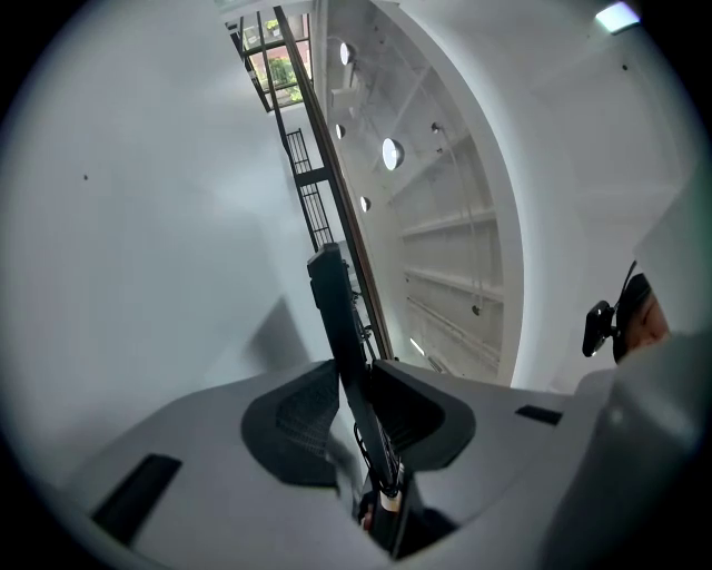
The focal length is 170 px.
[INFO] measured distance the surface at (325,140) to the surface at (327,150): 73 mm
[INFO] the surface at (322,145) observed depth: 750 mm
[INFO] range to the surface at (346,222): 831 mm
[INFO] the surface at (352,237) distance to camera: 846 mm
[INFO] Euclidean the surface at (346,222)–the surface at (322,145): 455 mm
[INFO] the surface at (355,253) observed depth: 858 mm
